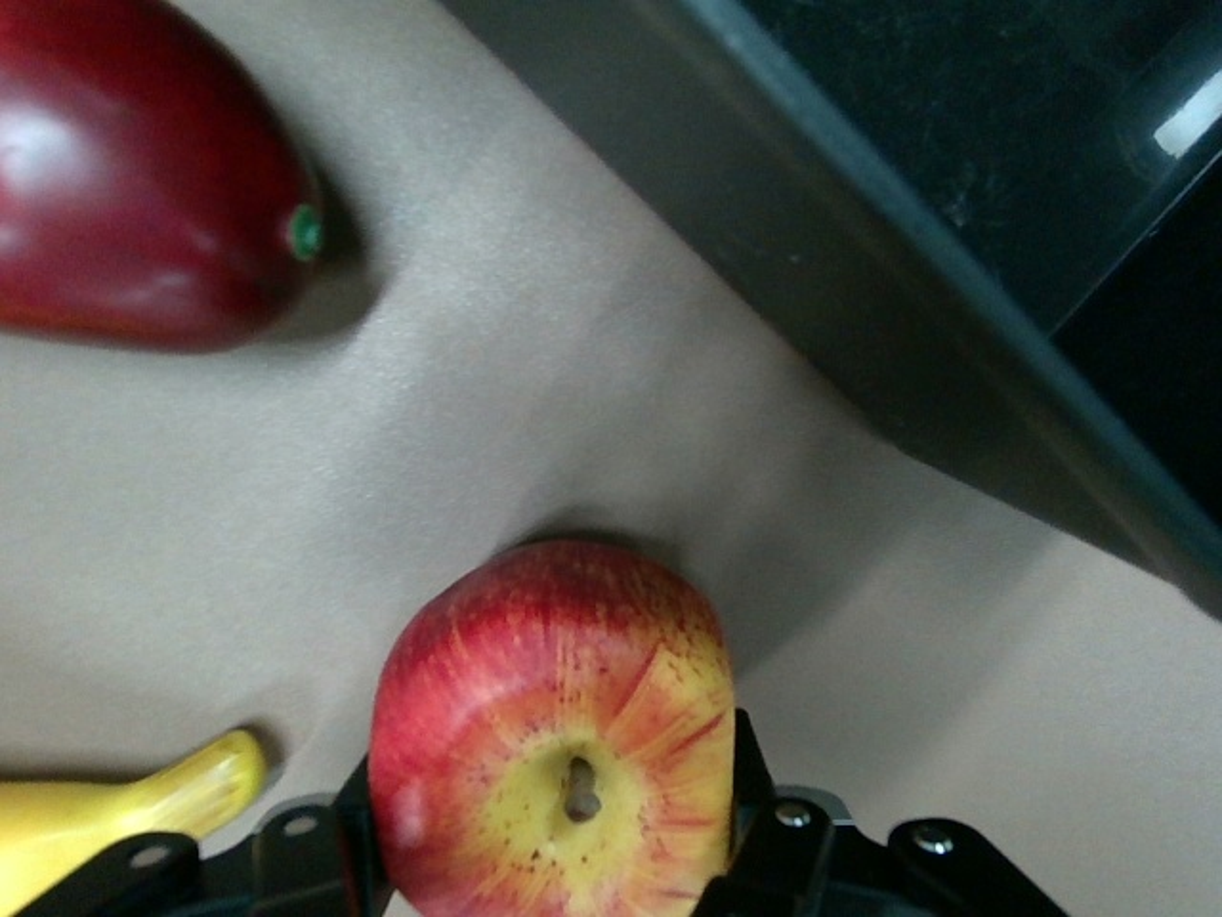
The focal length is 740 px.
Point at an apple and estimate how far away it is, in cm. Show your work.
Position in the image: (554, 734)
Opposite edges: (373, 728), (732, 728)
Span in the image = 732 − 373 = 359 px
Actual span ≈ 5.9 cm
Depth = focal length × actual span ÷ span in the image = 740 × 5.9 ÷ 359 = 12.2 cm
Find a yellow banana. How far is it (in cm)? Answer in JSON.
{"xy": [52, 822], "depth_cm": 15.2}
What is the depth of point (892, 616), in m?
0.183
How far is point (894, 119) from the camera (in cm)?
16.3
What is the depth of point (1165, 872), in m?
0.202
